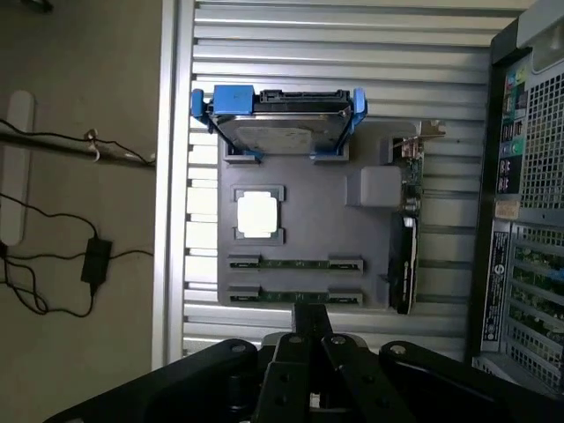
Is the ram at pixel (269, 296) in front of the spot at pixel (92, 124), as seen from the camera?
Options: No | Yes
Yes
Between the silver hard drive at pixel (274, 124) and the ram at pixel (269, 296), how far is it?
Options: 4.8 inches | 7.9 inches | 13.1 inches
7.9 inches
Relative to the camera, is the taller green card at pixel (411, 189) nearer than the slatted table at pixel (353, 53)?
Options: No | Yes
Yes
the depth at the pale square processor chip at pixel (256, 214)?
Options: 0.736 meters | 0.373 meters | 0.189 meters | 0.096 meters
0.373 meters
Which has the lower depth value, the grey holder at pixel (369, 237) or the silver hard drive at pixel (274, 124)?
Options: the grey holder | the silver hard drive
the silver hard drive
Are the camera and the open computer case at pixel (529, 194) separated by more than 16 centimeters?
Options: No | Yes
Yes
